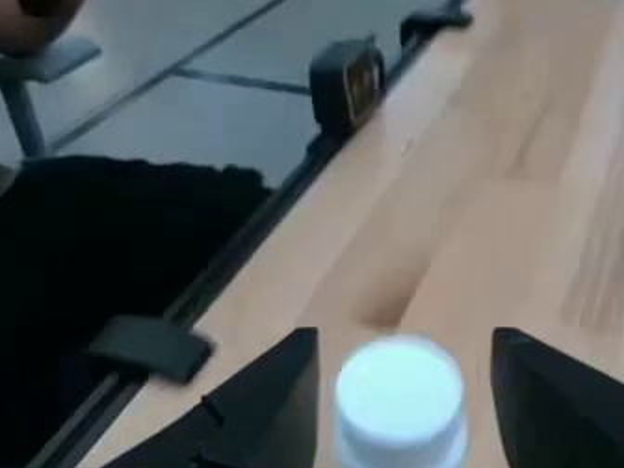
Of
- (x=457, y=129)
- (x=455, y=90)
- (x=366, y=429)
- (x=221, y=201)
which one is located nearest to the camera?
(x=366, y=429)

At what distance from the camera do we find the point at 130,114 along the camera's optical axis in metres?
2.230

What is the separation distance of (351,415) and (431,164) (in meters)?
0.239

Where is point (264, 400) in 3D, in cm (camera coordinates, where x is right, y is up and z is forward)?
(-0.6, -2.1, 7.5)

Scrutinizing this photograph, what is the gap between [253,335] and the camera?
0.282m

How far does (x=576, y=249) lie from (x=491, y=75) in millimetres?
202

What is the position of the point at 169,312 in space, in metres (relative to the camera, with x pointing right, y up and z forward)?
(-0.070, -0.039, 0.301)

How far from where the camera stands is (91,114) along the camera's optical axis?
7.410 feet

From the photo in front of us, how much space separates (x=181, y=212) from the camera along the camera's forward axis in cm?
63.5

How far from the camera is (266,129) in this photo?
203.8cm

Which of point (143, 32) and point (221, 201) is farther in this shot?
point (143, 32)

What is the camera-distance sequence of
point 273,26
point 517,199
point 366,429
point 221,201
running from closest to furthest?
point 366,429
point 517,199
point 221,201
point 273,26

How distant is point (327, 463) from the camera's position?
8.96 inches

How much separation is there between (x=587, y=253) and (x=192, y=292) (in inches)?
7.92

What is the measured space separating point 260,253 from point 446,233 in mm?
101

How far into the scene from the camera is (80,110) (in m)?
2.299

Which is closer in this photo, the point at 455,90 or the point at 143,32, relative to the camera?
the point at 455,90

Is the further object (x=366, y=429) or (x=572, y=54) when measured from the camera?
(x=572, y=54)

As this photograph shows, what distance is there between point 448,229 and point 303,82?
2002mm

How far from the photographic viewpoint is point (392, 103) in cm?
43.8

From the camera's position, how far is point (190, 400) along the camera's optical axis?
25.9 centimetres

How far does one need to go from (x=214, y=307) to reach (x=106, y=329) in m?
0.051

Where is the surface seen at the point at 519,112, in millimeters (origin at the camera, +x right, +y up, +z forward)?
(143, 84, 408)
